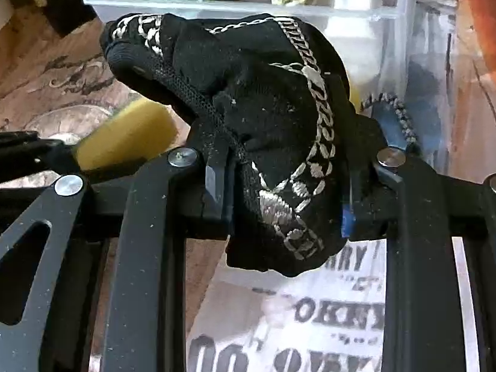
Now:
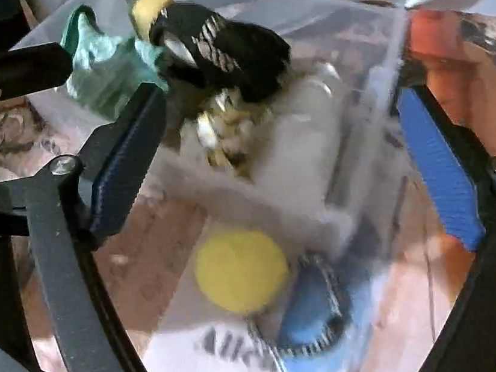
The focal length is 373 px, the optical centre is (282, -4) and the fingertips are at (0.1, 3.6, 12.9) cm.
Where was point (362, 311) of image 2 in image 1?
[436, 138]
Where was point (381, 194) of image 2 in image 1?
[432, 48]
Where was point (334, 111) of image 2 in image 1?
out of view
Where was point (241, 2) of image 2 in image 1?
out of view
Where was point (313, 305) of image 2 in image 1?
[391, 137]
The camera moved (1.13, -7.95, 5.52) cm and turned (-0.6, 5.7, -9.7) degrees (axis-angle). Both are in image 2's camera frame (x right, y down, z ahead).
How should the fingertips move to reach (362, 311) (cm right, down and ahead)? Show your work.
In image 1: (436, 138)
Lens distortion: too large to triangulate
Depth ≈ 14.7 cm
Right of the camera ≈ 4.4 cm
Down from the camera ≈ 17.3 cm
From the fingertips = (right, down, depth) − fingertips = (4.4, 17.3, 14.7) − (0.1, 3.6, 12.9) = (4.3, 13.7, 1.8) cm
Would closing now pinch that exact spot? no
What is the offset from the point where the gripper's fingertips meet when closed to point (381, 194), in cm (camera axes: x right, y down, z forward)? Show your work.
In image 1: (432, 48)
Lens distortion: too large to triangulate
Depth ≈ 21.6 cm
Right of the camera ≈ 6.6 cm
Down from the camera ≈ 13.1 cm
From the fingertips = (right, down, depth) − fingertips = (6.6, 13.1, 21.6) − (0.1, 3.6, 12.9) = (6.5, 9.5, 8.7) cm
Would closing now pinch that exact spot? no
